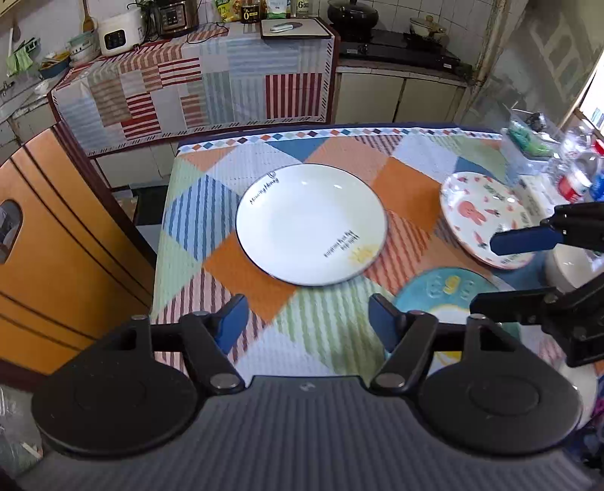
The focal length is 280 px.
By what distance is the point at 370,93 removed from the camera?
1.203 m

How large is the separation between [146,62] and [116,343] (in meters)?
1.236

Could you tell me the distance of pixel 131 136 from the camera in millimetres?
1123

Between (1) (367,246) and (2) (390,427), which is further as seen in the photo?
(1) (367,246)

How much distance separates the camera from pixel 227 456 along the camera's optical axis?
3.8 centimetres

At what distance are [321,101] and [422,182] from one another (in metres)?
0.916

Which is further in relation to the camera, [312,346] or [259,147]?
[259,147]

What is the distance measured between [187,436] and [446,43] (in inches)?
72.75

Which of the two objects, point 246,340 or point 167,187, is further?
point 167,187

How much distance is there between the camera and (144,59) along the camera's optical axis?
85.7cm

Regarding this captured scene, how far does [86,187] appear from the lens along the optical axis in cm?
37.6

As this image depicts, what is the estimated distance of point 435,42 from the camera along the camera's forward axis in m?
1.132

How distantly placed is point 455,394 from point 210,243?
1.211 feet

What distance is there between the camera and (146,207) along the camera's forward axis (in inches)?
55.58

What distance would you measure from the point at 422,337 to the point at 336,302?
0.860 ft

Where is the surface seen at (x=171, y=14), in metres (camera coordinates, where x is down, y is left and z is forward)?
(-0.971, 0.597, 0.868)

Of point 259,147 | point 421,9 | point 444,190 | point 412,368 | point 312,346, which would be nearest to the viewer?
point 412,368

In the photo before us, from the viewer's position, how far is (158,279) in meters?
0.342

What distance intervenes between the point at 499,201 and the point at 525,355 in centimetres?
48.5

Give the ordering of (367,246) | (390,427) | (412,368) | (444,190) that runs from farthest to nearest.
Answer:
(444,190)
(367,246)
(412,368)
(390,427)

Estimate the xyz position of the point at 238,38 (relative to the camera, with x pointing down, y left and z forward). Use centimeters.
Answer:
(-76.7, 26.8, 90.2)

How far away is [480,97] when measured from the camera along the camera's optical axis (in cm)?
98.0

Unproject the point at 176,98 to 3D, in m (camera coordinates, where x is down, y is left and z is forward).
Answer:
(-0.587, 0.567, 1.042)
